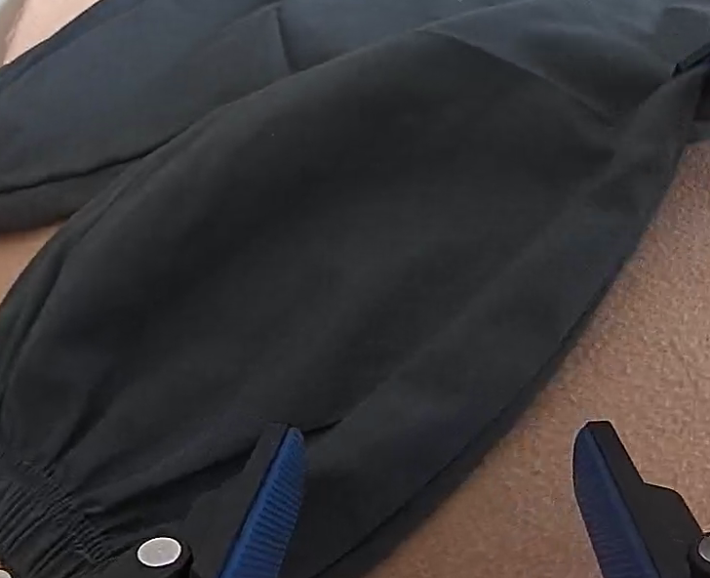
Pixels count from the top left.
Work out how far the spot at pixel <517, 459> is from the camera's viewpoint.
5.6 in
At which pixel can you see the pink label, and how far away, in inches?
No pink label in this image
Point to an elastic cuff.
<31, 491>
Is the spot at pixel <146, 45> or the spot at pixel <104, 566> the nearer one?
The spot at pixel <104, 566>
